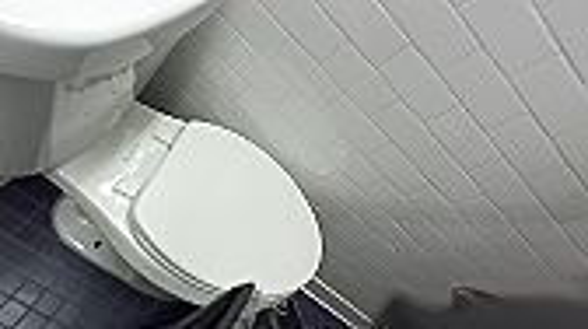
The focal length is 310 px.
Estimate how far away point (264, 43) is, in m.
0.616
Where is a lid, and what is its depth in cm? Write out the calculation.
Pixel: (222, 218)
Edge pixels: (163, 172), (313, 270)
Size in pixels = √((313 - 163)² + (270 - 172)²) = 179 px
Actual size ≈ 40.2 cm
Distance = focal length × actual size / size in pixels = 310 × 40.2 / 179 = 69.6 cm
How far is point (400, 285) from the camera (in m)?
1.066
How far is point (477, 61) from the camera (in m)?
0.518
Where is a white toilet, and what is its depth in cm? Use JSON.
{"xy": [183, 211], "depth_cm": 60.1}
